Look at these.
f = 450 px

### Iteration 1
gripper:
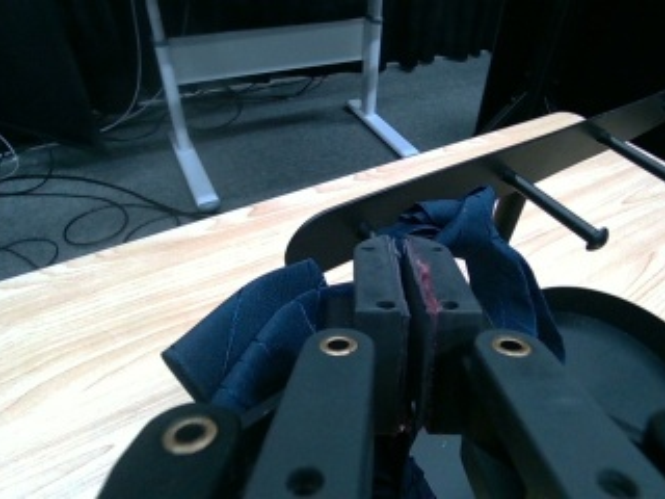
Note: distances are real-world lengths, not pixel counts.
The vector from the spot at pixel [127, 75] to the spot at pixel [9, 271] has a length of 2.9 feet.

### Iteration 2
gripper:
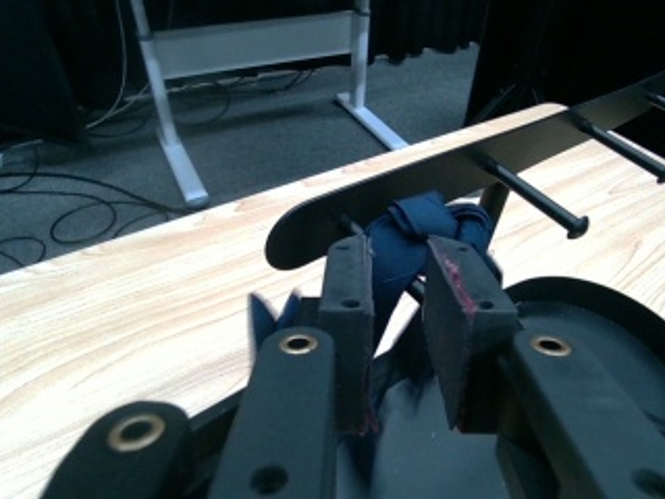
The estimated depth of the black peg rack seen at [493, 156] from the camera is 0.5 feet.
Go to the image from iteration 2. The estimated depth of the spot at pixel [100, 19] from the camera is 5.2 feet.
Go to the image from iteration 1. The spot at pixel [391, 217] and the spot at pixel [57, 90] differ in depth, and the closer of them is the spot at pixel [391, 217].
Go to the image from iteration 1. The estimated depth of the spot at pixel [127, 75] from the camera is 5.7 feet.
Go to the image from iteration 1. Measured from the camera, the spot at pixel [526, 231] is 1.4 feet away.
